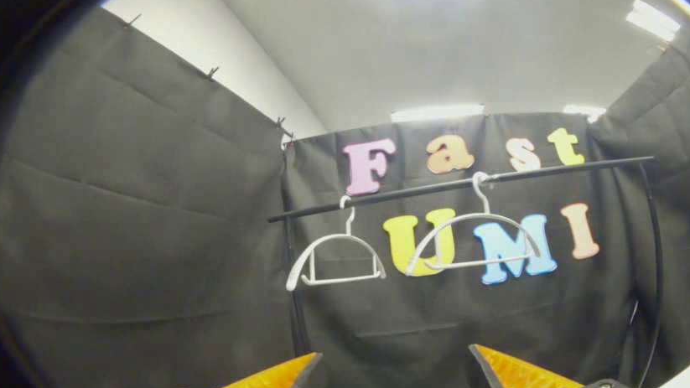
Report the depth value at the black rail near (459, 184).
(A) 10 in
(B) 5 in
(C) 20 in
C
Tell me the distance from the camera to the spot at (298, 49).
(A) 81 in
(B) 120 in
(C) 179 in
A
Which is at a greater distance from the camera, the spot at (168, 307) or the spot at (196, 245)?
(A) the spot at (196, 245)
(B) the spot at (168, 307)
A
